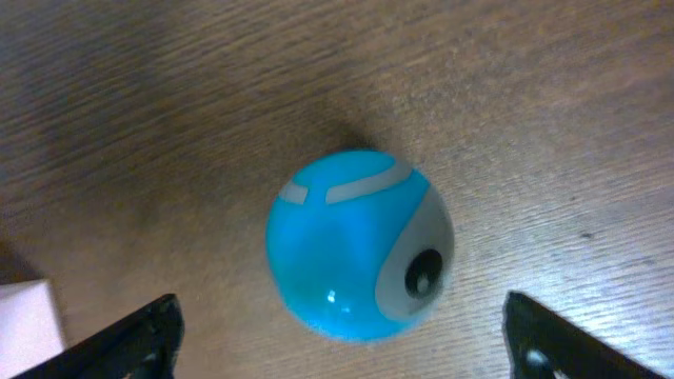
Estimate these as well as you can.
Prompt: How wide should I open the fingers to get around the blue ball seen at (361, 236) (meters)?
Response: About 0.051 meters across.

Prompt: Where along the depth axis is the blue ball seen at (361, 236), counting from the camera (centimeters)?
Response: 8.4 centimeters or so.

